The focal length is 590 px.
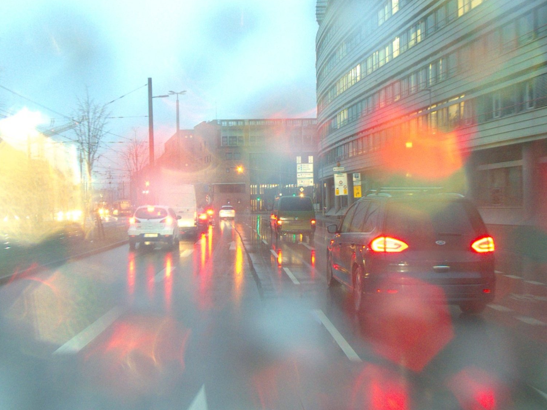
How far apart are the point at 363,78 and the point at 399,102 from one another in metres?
9.63

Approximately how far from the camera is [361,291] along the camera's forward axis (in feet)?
24.6

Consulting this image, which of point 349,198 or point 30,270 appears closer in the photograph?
point 30,270

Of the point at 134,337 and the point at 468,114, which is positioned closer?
the point at 134,337

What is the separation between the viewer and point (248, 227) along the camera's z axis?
79.5 metres

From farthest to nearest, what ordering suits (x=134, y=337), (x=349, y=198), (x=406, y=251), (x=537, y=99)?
(x=349, y=198), (x=537, y=99), (x=406, y=251), (x=134, y=337)

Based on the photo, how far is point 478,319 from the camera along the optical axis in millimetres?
7368

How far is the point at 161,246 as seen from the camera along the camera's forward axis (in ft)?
70.1

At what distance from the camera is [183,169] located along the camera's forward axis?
2995 inches

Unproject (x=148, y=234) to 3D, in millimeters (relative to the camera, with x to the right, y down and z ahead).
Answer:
(-4625, 1044, 21825)

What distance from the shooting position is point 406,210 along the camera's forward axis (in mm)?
7501

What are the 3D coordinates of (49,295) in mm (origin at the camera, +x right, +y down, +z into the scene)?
(-3928, 1509, 10263)

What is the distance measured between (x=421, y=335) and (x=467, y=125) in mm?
30520

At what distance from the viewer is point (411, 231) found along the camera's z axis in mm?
7512

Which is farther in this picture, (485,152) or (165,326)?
(485,152)

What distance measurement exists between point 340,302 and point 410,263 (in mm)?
1010

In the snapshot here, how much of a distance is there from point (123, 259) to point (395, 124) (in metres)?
29.8

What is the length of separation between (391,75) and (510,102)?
7.20 meters

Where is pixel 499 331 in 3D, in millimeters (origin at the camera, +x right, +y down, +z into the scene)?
(2794, 1492, 7401)

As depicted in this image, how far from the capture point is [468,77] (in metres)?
35.8

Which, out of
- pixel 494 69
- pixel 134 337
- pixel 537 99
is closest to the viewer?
pixel 134 337

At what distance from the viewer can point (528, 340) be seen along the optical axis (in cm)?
705

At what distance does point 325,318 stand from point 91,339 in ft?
10.4
